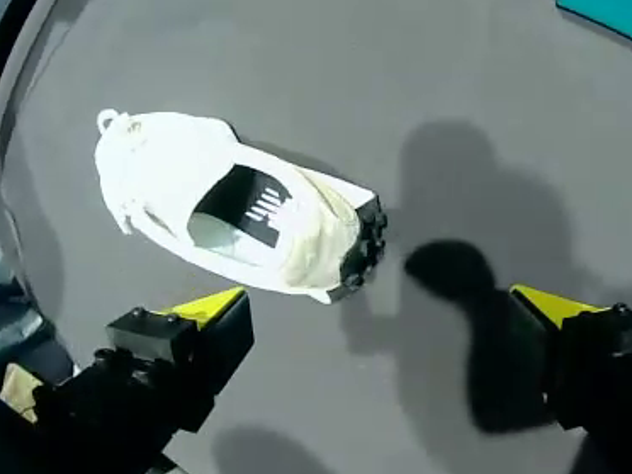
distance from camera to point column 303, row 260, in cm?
Along the camera's viewing axis, point column 303, row 260 is 18 cm out.
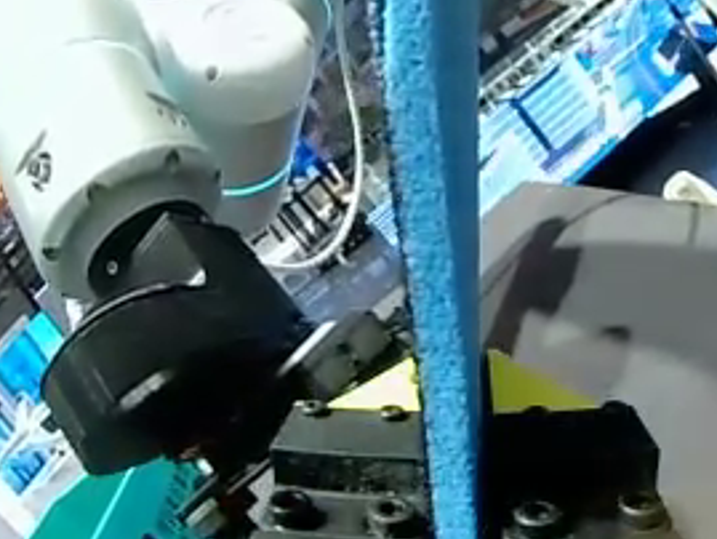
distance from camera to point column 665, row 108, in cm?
Along the camera's viewing axis, point column 665, row 108 is 215 cm out.
